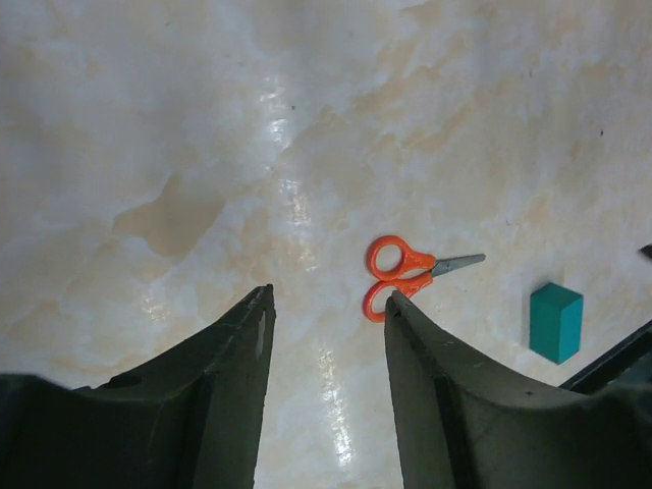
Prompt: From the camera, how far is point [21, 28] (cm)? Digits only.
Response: 13.2

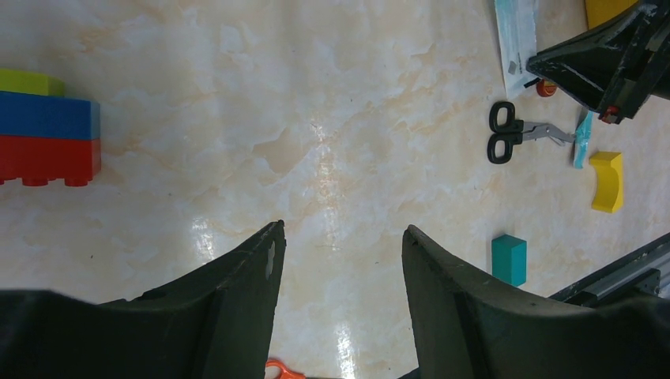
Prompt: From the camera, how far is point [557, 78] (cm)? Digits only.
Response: 31.8

